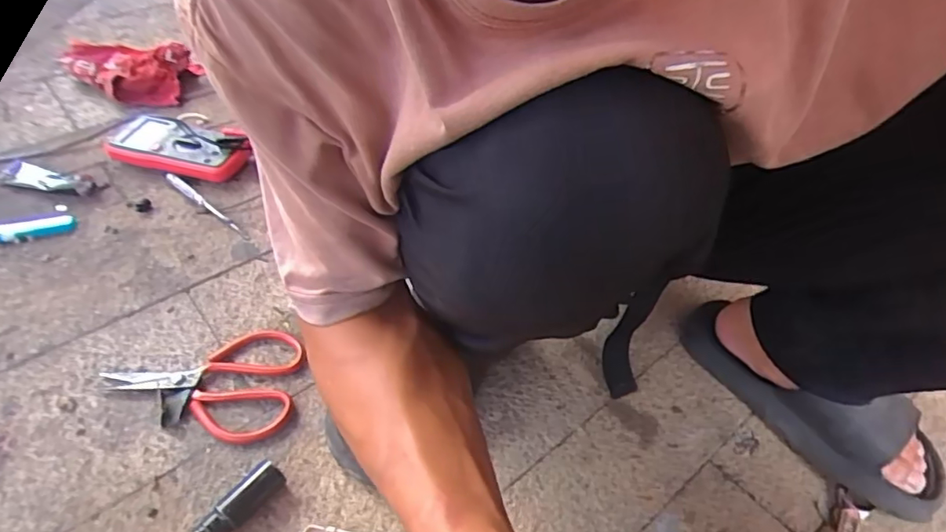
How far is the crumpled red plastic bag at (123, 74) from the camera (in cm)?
92.9
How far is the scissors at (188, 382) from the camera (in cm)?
57.2
